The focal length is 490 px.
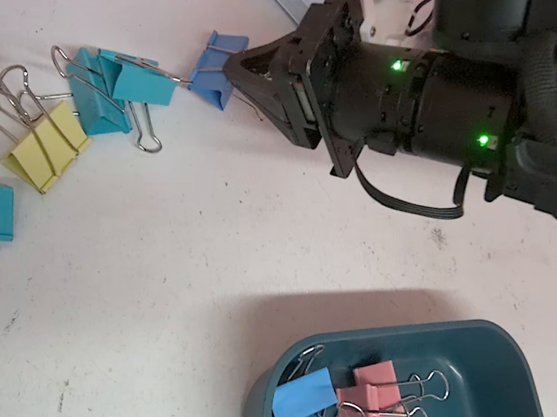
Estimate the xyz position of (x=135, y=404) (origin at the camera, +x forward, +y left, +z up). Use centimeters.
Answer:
(30.1, 9.2, -11.8)

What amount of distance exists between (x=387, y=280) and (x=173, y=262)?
19.4cm

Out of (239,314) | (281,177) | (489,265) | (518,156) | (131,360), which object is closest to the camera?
(518,156)

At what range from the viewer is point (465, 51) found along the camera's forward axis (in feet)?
0.850

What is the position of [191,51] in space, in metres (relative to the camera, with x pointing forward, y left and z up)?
(0.429, 0.073, 0.121)

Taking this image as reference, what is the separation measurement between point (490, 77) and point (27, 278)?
0.963 ft

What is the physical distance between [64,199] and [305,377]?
0.653 ft

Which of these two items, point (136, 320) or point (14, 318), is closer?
point (14, 318)

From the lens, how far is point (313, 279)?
0.397 meters

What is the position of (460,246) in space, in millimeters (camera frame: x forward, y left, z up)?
(491, -184, -39)

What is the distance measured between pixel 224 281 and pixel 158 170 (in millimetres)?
92

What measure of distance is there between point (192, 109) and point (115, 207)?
10.5cm

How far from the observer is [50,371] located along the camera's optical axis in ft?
0.945

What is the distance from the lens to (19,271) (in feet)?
0.996

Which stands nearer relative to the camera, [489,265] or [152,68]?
[152,68]

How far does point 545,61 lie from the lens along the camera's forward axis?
23.8 centimetres

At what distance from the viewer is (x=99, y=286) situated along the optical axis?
0.320 metres

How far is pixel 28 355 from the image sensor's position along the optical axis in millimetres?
287

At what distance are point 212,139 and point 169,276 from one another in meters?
0.116

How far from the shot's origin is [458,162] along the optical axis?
0.286 meters

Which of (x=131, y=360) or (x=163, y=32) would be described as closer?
(x=131, y=360)

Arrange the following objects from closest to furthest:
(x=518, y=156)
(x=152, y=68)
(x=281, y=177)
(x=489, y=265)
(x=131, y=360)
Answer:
(x=518, y=156), (x=131, y=360), (x=152, y=68), (x=281, y=177), (x=489, y=265)

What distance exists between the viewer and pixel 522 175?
0.253 meters
